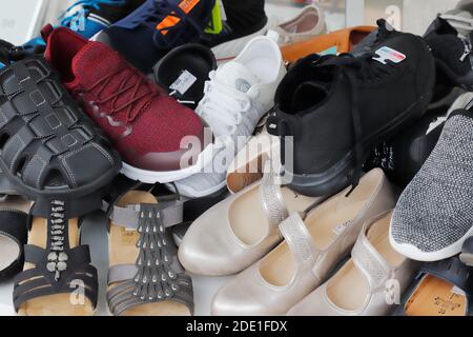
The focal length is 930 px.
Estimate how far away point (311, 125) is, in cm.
101.0
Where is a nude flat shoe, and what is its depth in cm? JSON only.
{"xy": [305, 251], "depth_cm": 98.0}
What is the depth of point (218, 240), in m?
1.05
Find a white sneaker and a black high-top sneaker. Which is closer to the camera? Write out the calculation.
White sneaker: pixel (235, 108), depth ~ 115.4 cm
Black high-top sneaker: pixel (349, 108), depth ~ 102.5 cm
Depths: 102.5 < 115.4
Closer: black high-top sneaker
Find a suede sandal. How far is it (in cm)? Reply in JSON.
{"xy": [146, 257], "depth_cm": 102.4}
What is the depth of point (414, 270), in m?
0.98
